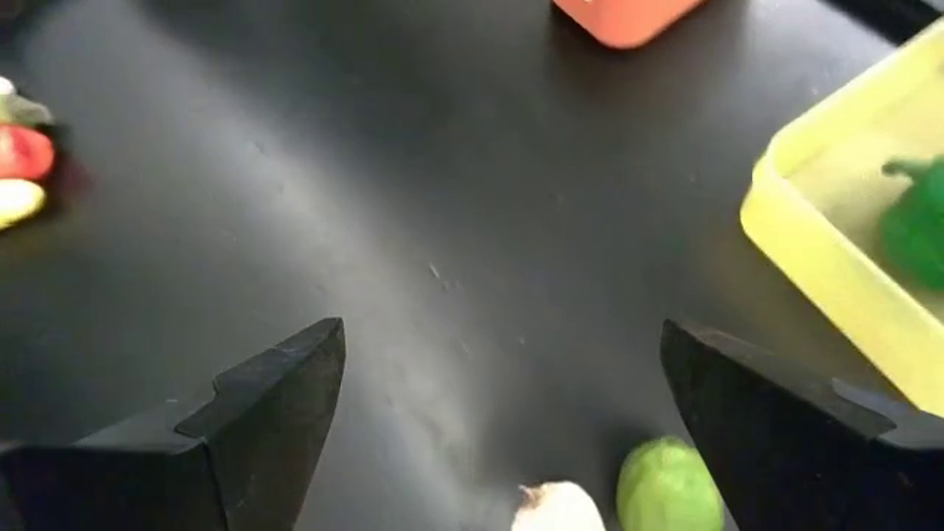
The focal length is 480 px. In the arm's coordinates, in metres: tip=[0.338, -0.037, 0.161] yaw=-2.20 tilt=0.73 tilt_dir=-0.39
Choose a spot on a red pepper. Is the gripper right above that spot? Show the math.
Red pepper: pixel (27, 152)
Spot straight below the gripper: (552, 394)
Offset right in the picture ≈ -0.376 m
Offset up in the picture ≈ 0.177 m
Picture right, in the arm's axes = (cos(yaw), sin(yaw)) = (cos(-2.20), sin(-2.20)) = (-0.589, -0.808)
Picture up, in the arm's axes = (-sin(yaw), cos(yaw)) = (0.808, -0.589)
Move = offset right × picture right + offset up × picture up = -0.376 × (-0.589, -0.808) + 0.177 × (0.808, -0.589) = (0.364, 0.200) m
Target = tip + move = (0.338, -0.037) + (0.364, 0.200) = (0.702, 0.163) m
Length of the move = √(0.364² + 0.200²) = 0.415 m
Lined up (within 0.02 m)? 0.415 ≥ 0.02, so no
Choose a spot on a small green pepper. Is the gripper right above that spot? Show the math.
Small green pepper: pixel (912, 220)
Spot straight below the gripper: (552, 394)
Offset right in the picture ≈ 0.170 m
Offset up in the picture ≈ 0.072 m
Picture right, in the arm's axes = (cos(yaw), sin(yaw)) = (cos(-2.20), sin(-2.20)) = (-0.589, -0.808)
Picture up, in the arm's axes = (-sin(yaw), cos(yaw)) = (0.808, -0.589)
Move = offset right × picture right + offset up × picture up = 0.170 × (-0.589, -0.808) + 0.072 × (0.808, -0.589) = (-0.042, -0.180) m
Target = tip + move = (0.338, -0.037) + (-0.042, -0.180) = (0.296, -0.217) m
Length of the move = √((-0.042)² + (-0.180)²) = 0.185 m
Lined up (within 0.02 m)? 0.185 ≥ 0.02, so no
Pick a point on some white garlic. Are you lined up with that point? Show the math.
White garlic: pixel (558, 508)
Spot straight below the gripper: (552, 394)
Offset right in the picture ≈ 0.001 m
Offset up in the picture ≈ -0.051 m
Picture right, in the arm's axes = (cos(yaw), sin(yaw)) = (cos(-2.20), sin(-2.20)) = (-0.589, -0.808)
Picture up, in the arm's axes = (-sin(yaw), cos(yaw)) = (0.808, -0.589)
Move = offset right × picture right + offset up × picture up = 0.001 × (-0.589, -0.808) + (-0.051) × (0.808, -0.589) = (-0.042, 0.029) m
Target = tip + move = (0.338, -0.037) + (-0.042, 0.029) = (0.296, -0.008) m
Length of the move = √((-0.042)² + 0.029²) = 0.051 m
Lined up (within 0.02 m)? 0.051 ≥ 0.02, so no
